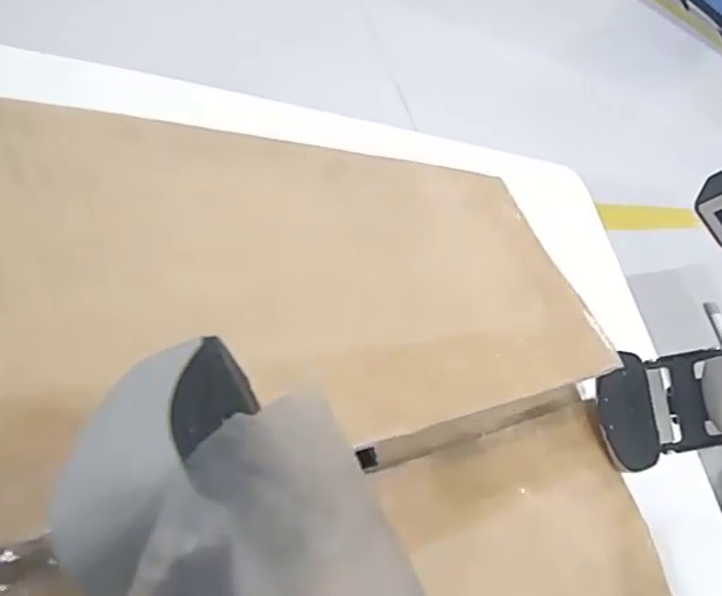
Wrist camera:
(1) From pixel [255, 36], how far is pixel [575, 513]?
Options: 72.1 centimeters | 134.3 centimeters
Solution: 134.3 centimeters
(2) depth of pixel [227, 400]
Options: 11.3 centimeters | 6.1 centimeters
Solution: 11.3 centimeters
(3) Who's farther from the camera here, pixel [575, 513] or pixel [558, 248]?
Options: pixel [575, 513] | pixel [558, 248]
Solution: pixel [558, 248]
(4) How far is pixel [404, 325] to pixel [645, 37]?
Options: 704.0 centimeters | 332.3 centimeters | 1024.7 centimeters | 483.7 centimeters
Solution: 332.3 centimeters
